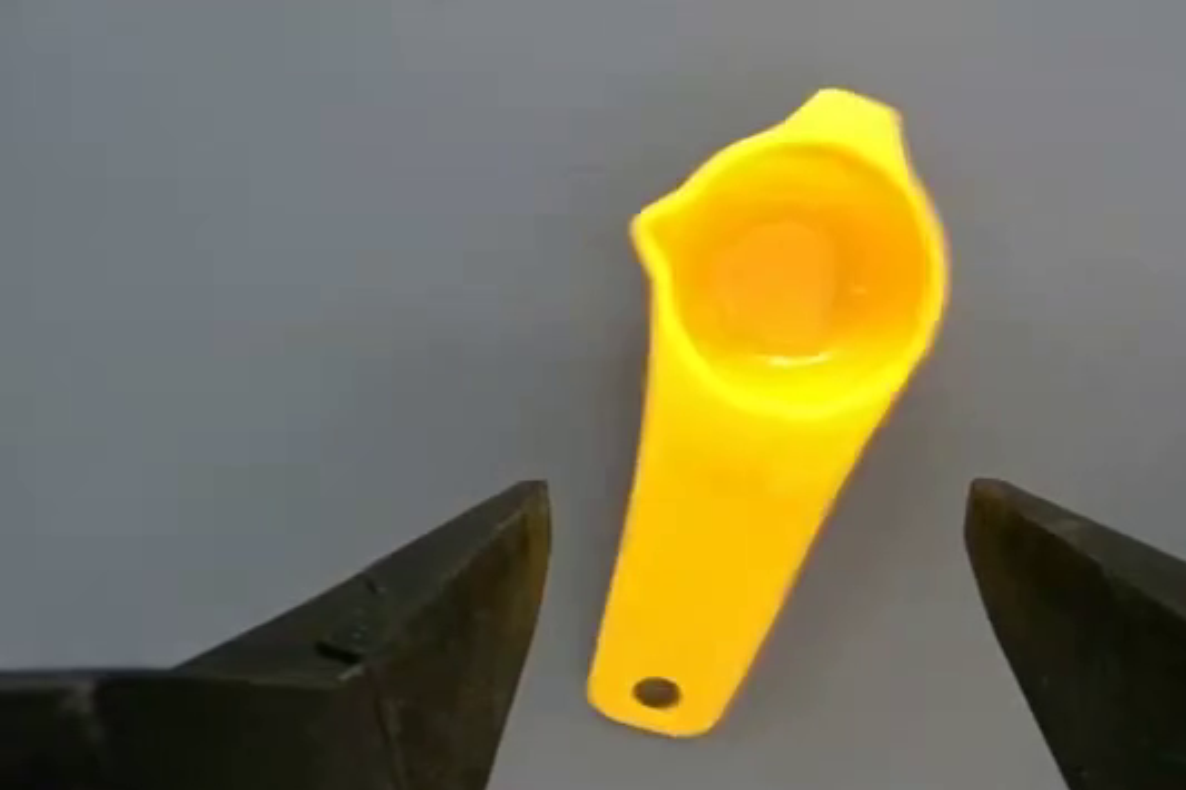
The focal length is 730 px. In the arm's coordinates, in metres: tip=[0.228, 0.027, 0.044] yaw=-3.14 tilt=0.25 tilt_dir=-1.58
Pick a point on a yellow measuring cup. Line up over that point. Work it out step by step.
Yellow measuring cup: pixel (788, 245)
Where the gripper would land: (754, 474)
Offset right in the image ≈ 0.007 m
Offset up in the image ≈ 0.046 m
Image right, in the arm's axes = (cos(yaw), sin(yaw)) = (cos(-3.14), sin(-3.14)) = (-1.000, -0.002)
Image up, in the arm's axes = (-sin(yaw), cos(yaw)) = (0.002, -1.000)
Move = offset right × image right + offset up × image up = 0.007 × (-1.000, -0.002) + 0.046 × (0.002, -1.000) = (-0.007, -0.046) m
Target = tip + move = (0.228, 0.027) + (-0.007, -0.046) = (0.221, -0.019) m
Distance to move = √((-0.007)² + (-0.046)²) = 0.047 m
Lined up before moving (within 0.02 m)? 0.047 ≥ 0.02, so no
